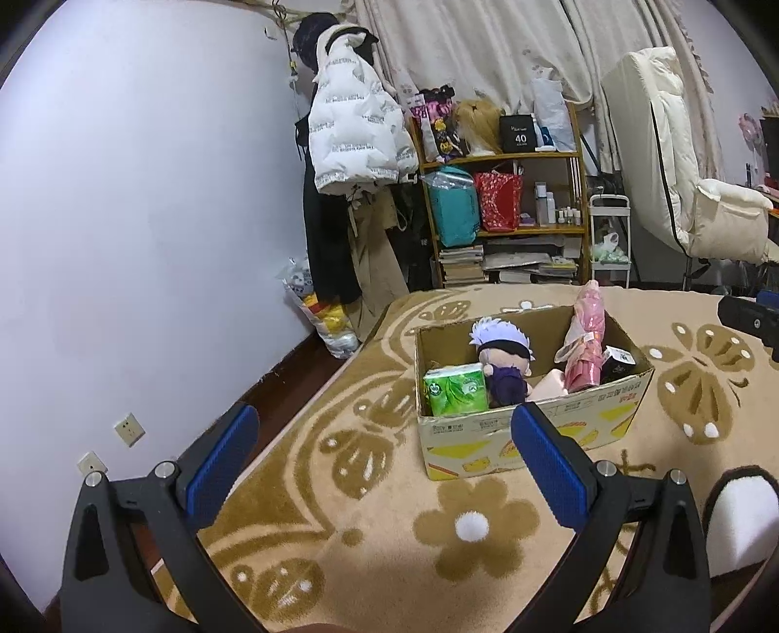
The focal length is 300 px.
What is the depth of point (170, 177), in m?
0.759
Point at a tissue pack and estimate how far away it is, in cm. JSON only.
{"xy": [455, 390], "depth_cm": 25.5}
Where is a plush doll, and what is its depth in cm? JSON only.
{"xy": [502, 361], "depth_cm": 29.8}
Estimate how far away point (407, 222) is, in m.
1.337
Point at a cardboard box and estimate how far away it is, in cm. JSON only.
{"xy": [483, 444], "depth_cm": 24.7}
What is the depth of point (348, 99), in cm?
84.1
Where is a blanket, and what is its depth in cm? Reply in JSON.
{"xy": [341, 526], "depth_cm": 25.4}
